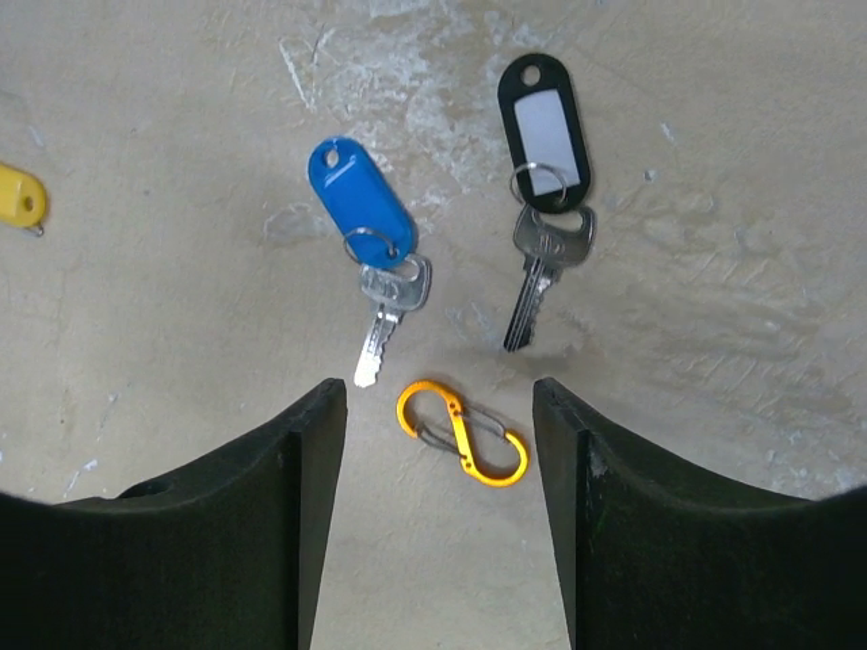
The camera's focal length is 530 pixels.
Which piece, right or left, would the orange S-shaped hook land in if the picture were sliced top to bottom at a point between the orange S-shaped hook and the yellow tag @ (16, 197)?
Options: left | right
right

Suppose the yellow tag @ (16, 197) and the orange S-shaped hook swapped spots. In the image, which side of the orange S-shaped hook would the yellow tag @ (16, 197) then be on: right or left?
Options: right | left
right

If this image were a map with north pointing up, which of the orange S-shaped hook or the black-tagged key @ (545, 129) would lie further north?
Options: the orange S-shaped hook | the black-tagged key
the black-tagged key

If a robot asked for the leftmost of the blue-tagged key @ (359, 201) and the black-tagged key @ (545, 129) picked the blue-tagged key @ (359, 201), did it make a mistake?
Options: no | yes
no

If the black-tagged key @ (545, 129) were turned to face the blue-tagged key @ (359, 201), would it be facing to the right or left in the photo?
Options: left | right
left

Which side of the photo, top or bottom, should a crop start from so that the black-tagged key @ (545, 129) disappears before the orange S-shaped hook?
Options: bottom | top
top

